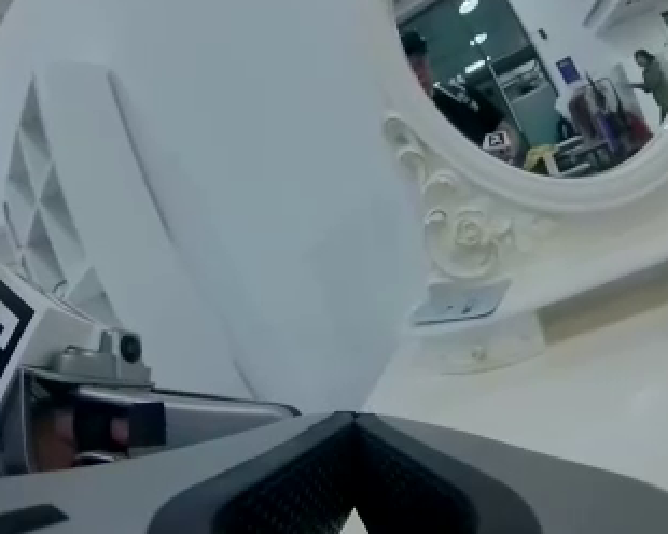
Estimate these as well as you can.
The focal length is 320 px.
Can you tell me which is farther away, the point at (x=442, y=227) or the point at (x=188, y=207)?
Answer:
The point at (x=188, y=207).
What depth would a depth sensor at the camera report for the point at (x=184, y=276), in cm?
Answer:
92.2 centimetres.
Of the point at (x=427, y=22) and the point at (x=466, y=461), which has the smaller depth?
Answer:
The point at (x=466, y=461).
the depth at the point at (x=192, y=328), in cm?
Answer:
90.4 centimetres.
